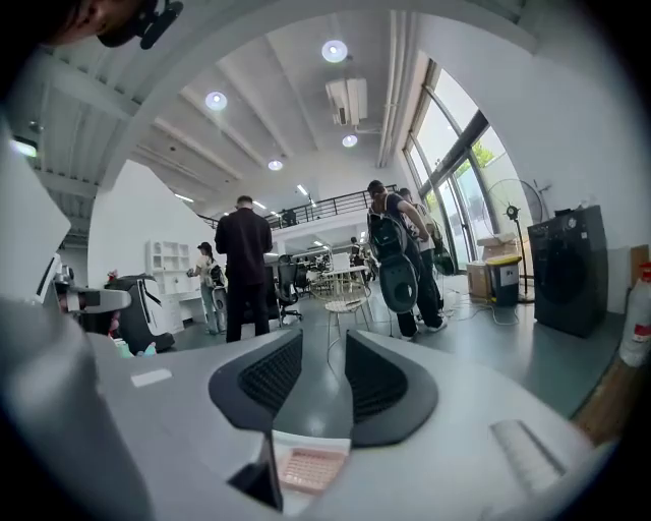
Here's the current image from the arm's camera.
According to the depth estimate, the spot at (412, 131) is 11 feet from the camera.
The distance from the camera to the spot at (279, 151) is 18 feet.
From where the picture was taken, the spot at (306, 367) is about 4 feet away.
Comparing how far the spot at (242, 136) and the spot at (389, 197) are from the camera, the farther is the spot at (242, 136).
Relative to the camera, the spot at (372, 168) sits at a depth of 18 feet.
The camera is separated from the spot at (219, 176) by 18 feet.
